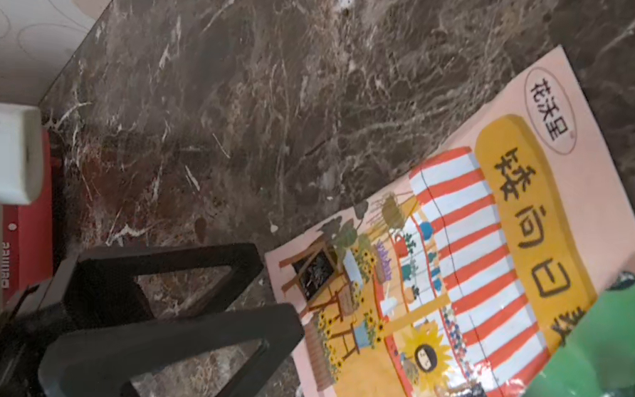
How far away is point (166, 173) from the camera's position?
0.393 meters

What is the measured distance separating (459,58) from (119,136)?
0.365 m

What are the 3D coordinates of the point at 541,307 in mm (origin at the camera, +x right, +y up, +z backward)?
(75, -34, -147)

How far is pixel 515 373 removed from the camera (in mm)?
154

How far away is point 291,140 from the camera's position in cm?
26.9

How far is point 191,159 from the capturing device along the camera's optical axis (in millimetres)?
360

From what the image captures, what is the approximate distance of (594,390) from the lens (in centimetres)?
12.8

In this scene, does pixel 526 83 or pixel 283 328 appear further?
pixel 283 328

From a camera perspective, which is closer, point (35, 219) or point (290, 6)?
point (290, 6)

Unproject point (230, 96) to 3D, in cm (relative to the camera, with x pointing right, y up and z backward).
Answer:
(-5.0, 5.8, -32.3)

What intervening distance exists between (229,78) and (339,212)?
135mm

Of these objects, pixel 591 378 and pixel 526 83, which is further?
pixel 526 83

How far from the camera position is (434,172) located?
0.183 meters

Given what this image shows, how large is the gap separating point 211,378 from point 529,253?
23.9 centimetres

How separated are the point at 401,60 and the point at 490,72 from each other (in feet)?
0.152

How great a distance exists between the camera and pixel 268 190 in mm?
283

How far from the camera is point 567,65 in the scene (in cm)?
14.7

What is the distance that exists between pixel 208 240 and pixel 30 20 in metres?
0.404

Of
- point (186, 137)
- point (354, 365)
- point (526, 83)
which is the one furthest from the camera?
point (186, 137)

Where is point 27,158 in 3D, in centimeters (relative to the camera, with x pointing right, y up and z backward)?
(-9.5, 1.2, -19.0)

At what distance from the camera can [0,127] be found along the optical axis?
0.185m

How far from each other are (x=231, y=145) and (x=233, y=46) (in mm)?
57

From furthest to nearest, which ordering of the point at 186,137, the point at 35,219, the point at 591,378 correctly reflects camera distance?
the point at 35,219 → the point at 186,137 → the point at 591,378
